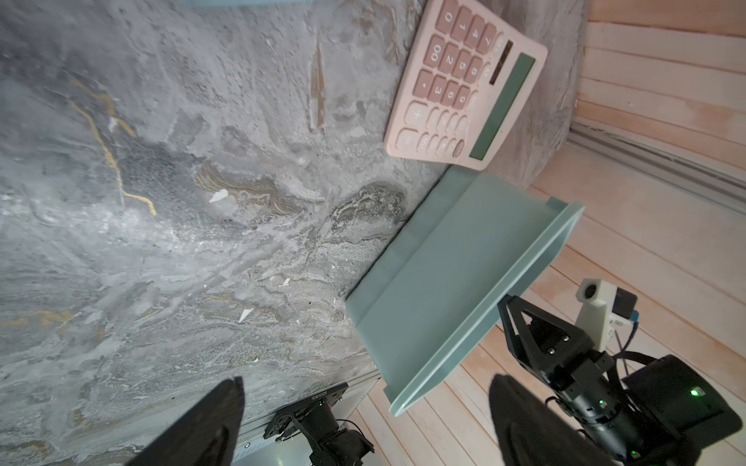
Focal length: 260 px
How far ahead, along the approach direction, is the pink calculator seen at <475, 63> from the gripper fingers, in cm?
About 20.2 centimetres along the axis.
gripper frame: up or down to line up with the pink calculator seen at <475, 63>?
Move the gripper up.
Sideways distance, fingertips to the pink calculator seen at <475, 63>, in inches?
3.7 inches right or so.
